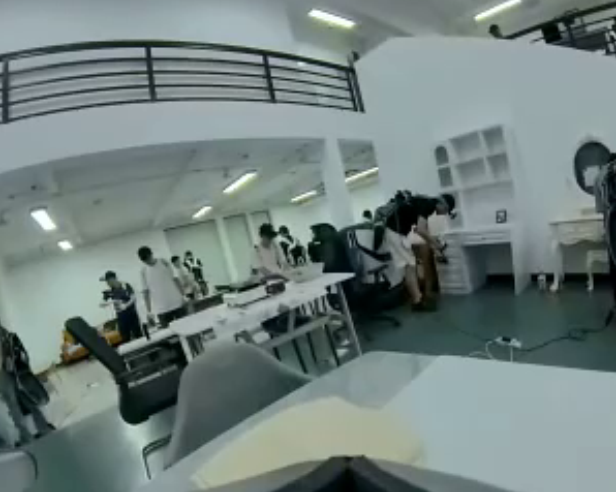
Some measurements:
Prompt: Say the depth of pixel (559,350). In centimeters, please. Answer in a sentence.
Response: Pixel (559,350) appears at a camera distance of 163.4 cm.

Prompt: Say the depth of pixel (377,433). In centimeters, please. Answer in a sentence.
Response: Pixel (377,433) appears at a camera distance of 40.1 cm.

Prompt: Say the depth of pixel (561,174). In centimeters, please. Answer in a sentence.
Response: Pixel (561,174) appears at a camera distance of 276.0 cm.

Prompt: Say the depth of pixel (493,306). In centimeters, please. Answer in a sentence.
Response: Pixel (493,306) appears at a camera distance of 275.1 cm.

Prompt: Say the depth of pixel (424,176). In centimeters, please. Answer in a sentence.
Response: Pixel (424,176) appears at a camera distance of 415.5 cm.

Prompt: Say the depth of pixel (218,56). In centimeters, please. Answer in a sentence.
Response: Pixel (218,56) appears at a camera distance of 379.9 cm.

